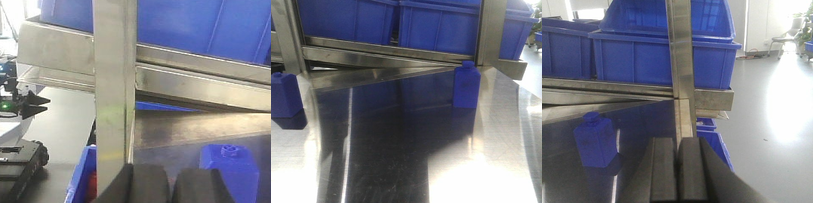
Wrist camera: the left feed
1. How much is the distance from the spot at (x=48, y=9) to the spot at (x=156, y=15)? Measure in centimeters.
18.4 cm
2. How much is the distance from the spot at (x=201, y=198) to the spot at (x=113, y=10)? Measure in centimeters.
49.3 cm
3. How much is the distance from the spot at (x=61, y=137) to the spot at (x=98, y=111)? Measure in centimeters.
149.5 cm
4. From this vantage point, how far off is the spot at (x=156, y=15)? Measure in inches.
26.4 in
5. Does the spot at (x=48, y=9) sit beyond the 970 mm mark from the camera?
no
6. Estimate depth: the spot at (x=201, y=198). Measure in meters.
0.093 m
